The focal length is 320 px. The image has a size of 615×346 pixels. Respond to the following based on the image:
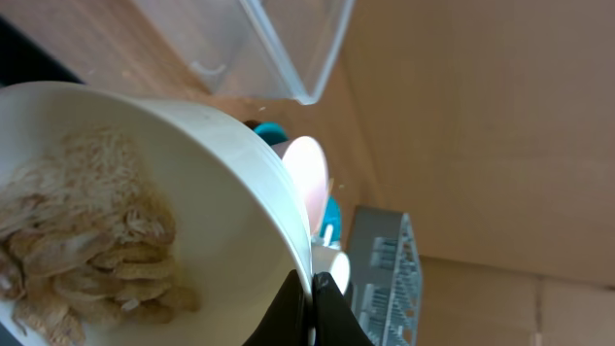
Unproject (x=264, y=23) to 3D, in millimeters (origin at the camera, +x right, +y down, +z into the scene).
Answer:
(-26, -90, 191)

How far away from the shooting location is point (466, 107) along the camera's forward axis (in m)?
0.580

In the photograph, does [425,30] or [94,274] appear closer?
[94,274]

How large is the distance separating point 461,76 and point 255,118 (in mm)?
382

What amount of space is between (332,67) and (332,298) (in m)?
0.511

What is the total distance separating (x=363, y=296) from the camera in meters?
0.589

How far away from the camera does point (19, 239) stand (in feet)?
0.342

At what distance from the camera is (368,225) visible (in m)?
0.663

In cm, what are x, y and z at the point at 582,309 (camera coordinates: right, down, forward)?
(88.2, 43.8, 99.4)

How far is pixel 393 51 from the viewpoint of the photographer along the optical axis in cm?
53.0

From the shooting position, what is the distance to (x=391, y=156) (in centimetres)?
76.6

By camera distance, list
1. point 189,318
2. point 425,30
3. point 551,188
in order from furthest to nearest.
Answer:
point 551,188, point 425,30, point 189,318

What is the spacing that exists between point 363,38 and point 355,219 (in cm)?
36.0

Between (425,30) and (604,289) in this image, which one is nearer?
(425,30)

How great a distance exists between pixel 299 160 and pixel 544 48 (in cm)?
40.5

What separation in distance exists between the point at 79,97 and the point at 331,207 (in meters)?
0.445

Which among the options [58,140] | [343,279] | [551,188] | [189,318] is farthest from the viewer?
[551,188]

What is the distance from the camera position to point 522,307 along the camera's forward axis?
1.044 m

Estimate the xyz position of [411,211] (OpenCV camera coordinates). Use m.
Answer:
(0.316, 0.117, 0.955)

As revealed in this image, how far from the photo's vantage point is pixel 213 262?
0.401 ft

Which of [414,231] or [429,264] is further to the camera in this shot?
[429,264]

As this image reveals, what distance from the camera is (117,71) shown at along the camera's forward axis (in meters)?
0.209

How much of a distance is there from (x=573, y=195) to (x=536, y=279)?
1.736 feet
